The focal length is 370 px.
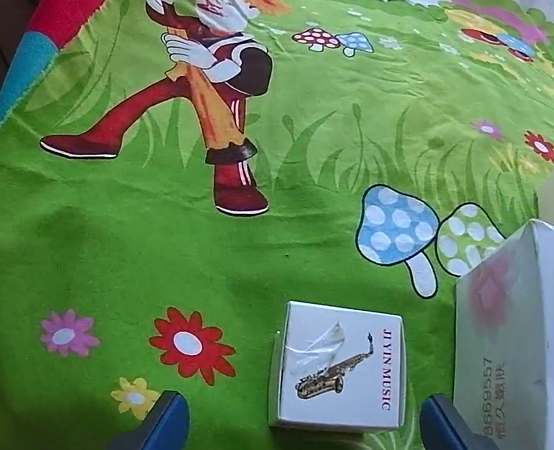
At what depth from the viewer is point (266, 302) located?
0.519 ft

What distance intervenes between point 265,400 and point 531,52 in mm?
470

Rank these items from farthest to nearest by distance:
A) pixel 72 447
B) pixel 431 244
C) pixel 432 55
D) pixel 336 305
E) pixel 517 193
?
pixel 432 55 > pixel 517 193 > pixel 431 244 > pixel 336 305 > pixel 72 447

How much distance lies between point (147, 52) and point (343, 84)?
0.131 metres

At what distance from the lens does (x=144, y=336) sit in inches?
5.10

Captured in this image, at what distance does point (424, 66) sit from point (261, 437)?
29.0cm

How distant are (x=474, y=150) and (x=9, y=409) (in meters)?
0.291

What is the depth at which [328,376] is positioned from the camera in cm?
10.6

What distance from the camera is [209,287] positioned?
15.7 cm

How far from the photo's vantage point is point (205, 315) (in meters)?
0.149

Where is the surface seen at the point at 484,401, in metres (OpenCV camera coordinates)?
(0.080, 0.065, 0.114)

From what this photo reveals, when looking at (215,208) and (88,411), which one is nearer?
(88,411)

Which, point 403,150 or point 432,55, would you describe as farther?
point 432,55

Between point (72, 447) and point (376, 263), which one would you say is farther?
point (376, 263)

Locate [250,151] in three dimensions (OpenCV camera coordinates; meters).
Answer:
(-0.015, -0.041, 0.207)

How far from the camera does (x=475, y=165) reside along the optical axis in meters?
0.214

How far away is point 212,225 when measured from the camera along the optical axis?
176 millimetres

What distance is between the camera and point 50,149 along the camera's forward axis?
14.9 cm

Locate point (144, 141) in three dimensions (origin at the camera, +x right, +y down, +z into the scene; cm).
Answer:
(-6.7, -4.4, 18.0)

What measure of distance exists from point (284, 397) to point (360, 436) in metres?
0.055

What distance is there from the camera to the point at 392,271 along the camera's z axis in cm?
16.9

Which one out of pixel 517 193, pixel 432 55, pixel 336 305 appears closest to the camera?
pixel 336 305

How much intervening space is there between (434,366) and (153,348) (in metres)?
0.120
